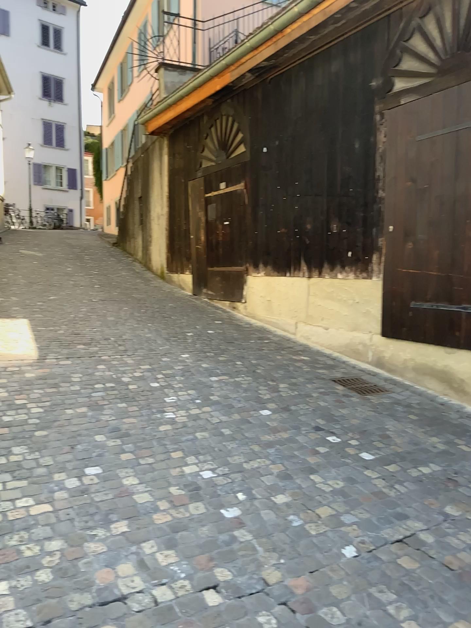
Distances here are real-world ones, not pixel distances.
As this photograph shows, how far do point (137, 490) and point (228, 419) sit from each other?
122cm

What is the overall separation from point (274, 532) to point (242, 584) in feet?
1.39

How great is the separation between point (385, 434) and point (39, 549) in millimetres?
2581

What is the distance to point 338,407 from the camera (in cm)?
447

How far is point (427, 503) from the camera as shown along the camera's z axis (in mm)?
3018

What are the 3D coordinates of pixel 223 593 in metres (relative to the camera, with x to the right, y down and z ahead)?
(-0.06, 1.17, 2.18)

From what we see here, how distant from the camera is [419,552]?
256 centimetres

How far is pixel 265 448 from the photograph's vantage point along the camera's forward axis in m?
3.58

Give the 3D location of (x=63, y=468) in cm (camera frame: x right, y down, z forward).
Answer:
(-102, 93, 310)

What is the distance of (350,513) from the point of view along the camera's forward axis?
286 cm

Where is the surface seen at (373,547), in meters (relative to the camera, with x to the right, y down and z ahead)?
(0.67, 1.16, 2.57)

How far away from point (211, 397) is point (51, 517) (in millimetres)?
1991

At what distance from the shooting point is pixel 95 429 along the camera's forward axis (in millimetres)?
3650

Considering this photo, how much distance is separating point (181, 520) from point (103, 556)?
0.46 meters

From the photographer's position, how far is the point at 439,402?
4816mm

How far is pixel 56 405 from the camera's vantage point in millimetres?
4016

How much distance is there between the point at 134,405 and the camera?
4.14 meters
